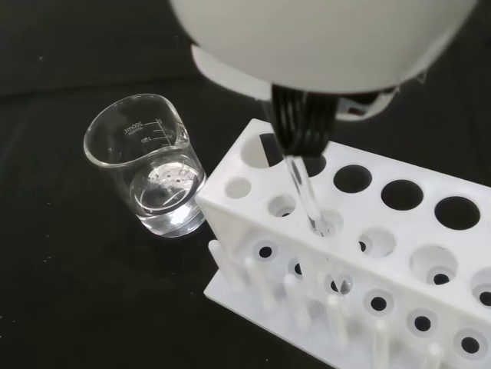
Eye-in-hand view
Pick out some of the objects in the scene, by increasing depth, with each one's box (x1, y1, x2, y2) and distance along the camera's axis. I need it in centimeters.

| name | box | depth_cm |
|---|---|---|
| white test tube rack | [196, 120, 491, 369] | 22.8 |
| glass beaker | [84, 94, 206, 238] | 37.3 |

